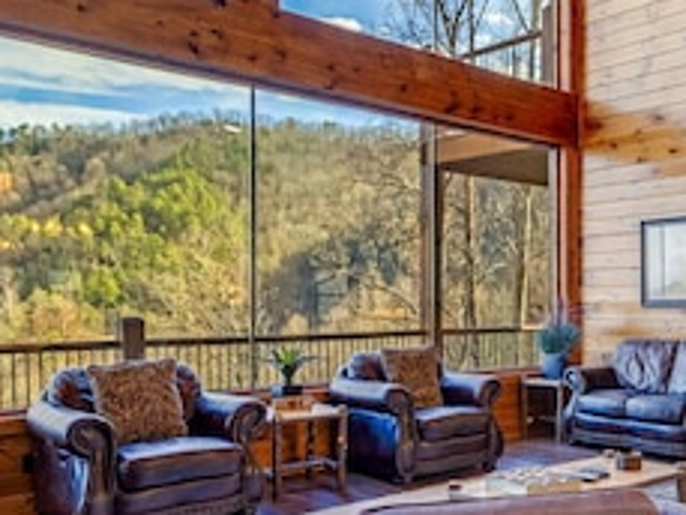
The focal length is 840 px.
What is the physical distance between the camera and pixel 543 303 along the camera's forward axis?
8.27m

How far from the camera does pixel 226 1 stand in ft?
19.5

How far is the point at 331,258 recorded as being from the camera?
7.62 meters

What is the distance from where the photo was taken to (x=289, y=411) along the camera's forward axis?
18.0 feet

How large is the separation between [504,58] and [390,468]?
436 centimetres

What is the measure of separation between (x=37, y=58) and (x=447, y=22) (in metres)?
3.44

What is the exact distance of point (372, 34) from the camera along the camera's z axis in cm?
677

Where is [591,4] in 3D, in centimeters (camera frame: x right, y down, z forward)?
(240, -241, 790)

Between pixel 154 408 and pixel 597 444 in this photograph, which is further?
pixel 597 444

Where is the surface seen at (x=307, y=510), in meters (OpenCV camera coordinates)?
(-0.18, 1.49, 4.98)

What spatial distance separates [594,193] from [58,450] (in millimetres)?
5119

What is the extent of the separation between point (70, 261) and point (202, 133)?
4.67ft

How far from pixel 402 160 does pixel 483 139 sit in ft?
2.60

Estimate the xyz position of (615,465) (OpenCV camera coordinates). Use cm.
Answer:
(138, 105, 399)

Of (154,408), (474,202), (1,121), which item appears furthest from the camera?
(474,202)

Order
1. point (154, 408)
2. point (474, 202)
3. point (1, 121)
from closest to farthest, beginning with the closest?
point (154, 408) → point (1, 121) → point (474, 202)

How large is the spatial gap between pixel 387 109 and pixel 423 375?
2.11m

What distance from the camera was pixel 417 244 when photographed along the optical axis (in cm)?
805

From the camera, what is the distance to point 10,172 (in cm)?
640

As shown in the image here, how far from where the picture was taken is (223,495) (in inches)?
186

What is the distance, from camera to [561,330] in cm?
730

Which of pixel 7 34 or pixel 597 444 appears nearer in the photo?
pixel 7 34

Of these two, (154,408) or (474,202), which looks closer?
(154,408)
